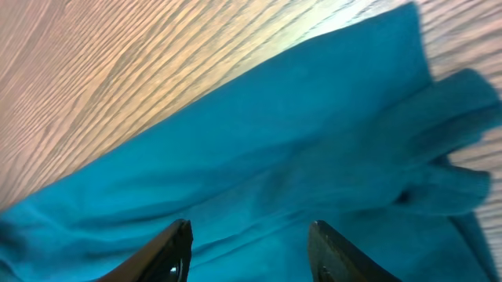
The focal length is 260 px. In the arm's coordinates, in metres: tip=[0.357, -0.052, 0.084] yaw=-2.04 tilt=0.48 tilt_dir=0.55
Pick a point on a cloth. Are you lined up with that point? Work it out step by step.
Cloth: pixel (318, 140)
Spot straight below the gripper: (301, 168)
Gap right in the picture ≈ 0.009 m
Gap up in the picture ≈ 0.019 m
Picture right, in the arm's axes = (cos(yaw), sin(yaw)) = (cos(-2.04), sin(-2.04)) = (-0.452, -0.892)
Picture up, in the arm's axes = (-sin(yaw), cos(yaw)) = (0.892, -0.452)
Move = gap right · picture right + gap up · picture up = 0.009 · (-0.452, -0.892) + 0.019 · (0.892, -0.452) = (0.013, -0.017) m
Goal = tip + move = (0.357, -0.052) + (0.013, -0.017) = (0.370, -0.069) m
Length of the move = √(0.013² + (-0.017)²) = 0.021 m
Lined up (within 0.02 m)? 0.021 ≥ 0.02, so no
